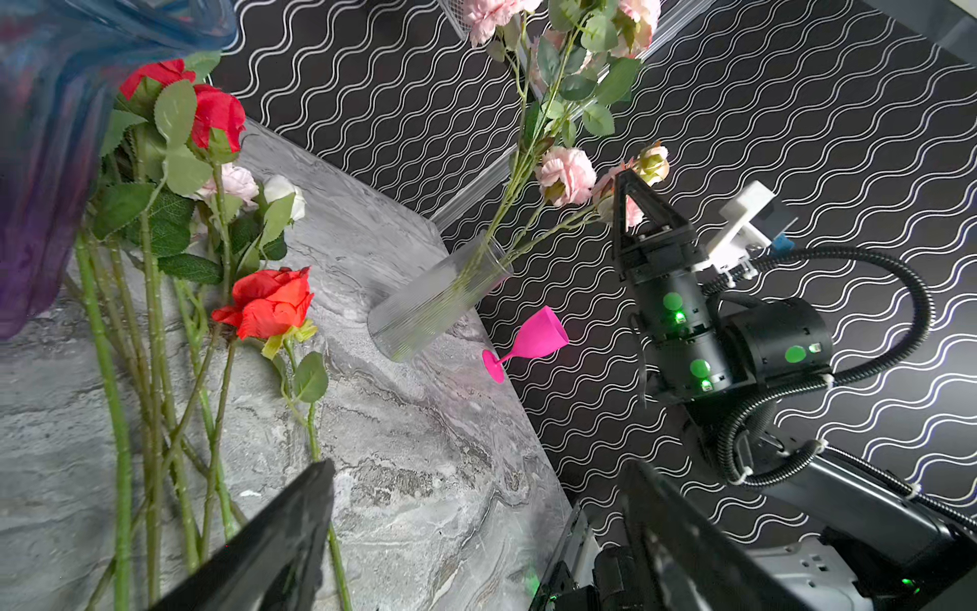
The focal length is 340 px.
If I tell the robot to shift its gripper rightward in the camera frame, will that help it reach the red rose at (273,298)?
no

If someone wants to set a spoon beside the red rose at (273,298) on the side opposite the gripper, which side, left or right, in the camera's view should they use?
left

